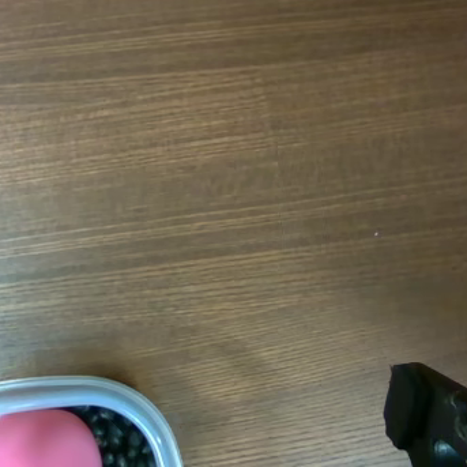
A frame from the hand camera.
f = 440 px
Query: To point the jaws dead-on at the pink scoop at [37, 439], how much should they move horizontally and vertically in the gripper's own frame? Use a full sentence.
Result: The alignment correction needed for the pink scoop at [37, 439] in the tool frame is 69 millimeters left and 104 millimeters down.
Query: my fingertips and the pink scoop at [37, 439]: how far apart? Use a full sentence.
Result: Measured from the fingertips, the pink scoop at [37, 439] is 142 millimeters away.
